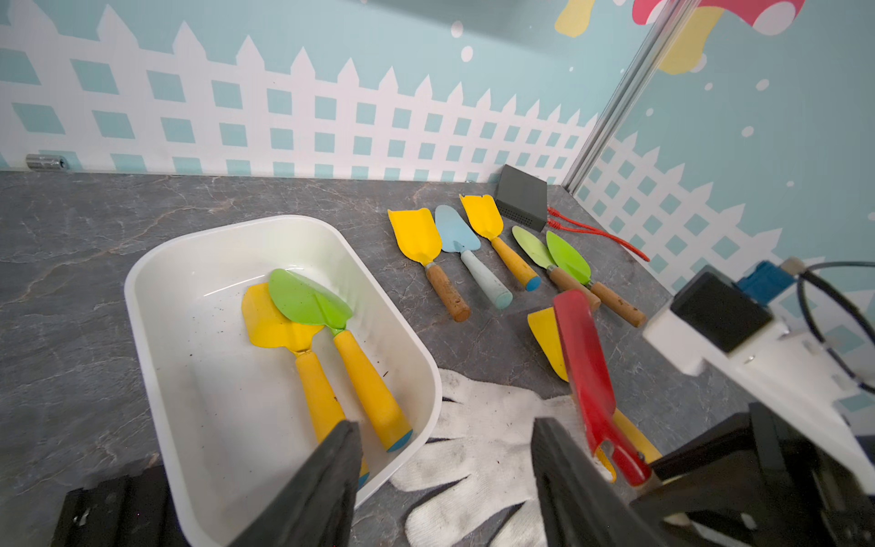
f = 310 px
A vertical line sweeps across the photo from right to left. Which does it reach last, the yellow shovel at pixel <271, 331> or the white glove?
The yellow shovel
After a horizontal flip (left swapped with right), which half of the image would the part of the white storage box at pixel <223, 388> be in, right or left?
Right
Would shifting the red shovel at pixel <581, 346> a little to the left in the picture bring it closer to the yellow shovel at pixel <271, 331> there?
Yes
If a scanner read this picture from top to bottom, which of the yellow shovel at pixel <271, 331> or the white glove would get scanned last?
The white glove
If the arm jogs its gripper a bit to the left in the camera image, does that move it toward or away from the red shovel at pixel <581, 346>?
Away from
